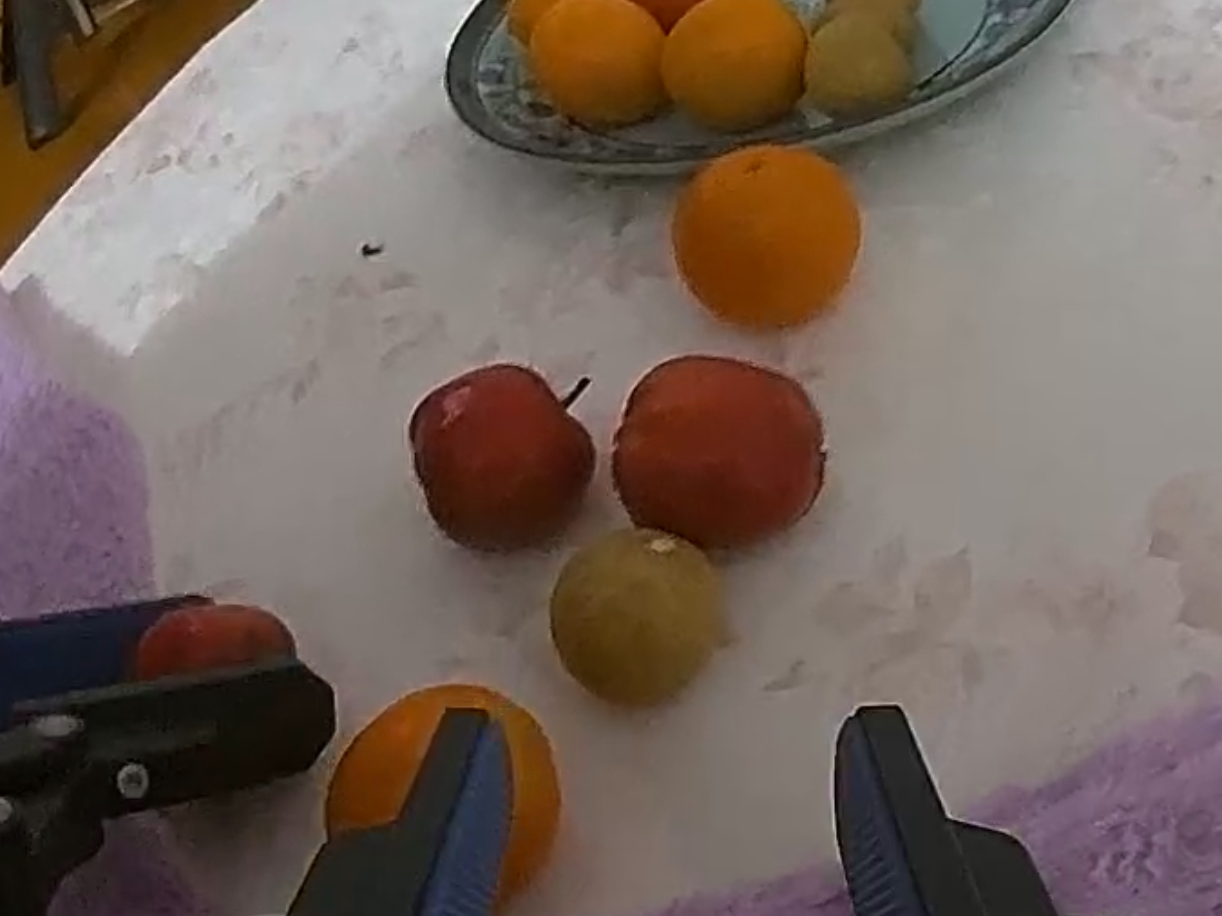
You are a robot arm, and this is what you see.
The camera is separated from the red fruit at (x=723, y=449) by 16.9 centimeters.
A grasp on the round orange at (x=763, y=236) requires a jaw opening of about 3.5 centimeters.
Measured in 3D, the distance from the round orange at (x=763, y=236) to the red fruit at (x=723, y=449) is 5.0 centimeters.
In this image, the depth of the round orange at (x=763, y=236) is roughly 19.9 centimeters.
